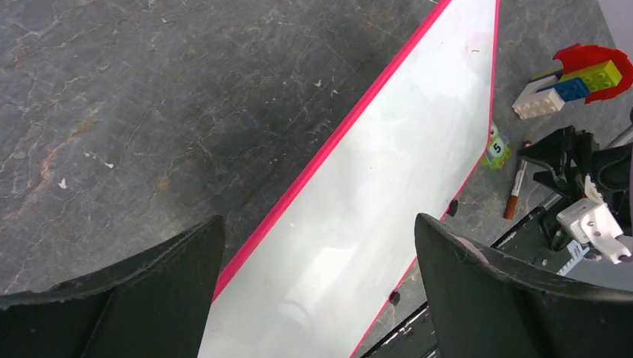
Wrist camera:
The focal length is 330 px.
Estimate how far from the lens the spot at pixel <182, 131> is.
[A] 7.3 inches
[B] 15.2 inches
[C] 3.5 inches
[D] 1.7 inches
[B] 15.2 inches
Estimate how far from the lens the spot at pixel <554, 71> is.
[A] 11.5 inches
[B] 20.4 inches
[B] 20.4 inches
Estimate how far from the lens the spot at pixel <297, 219> is.
[A] 2.1 inches
[B] 4.2 inches
[C] 8.5 inches
[D] 17.1 inches
[C] 8.5 inches
Estimate how far from the lens the spot at pixel <315, 54> is.
[A] 10.1 inches
[B] 3.4 inches
[C] 17.2 inches
[D] 5.9 inches
[C] 17.2 inches
Estimate how far from the lens the spot at pixel <519, 53> is.
[A] 21.7 inches
[B] 15.4 inches
[C] 30.4 inches
[A] 21.7 inches
Estimate how far from the lens the spot at pixel <440, 126> is.
[A] 8.7 inches
[B] 12.8 inches
[C] 5.8 inches
[B] 12.8 inches
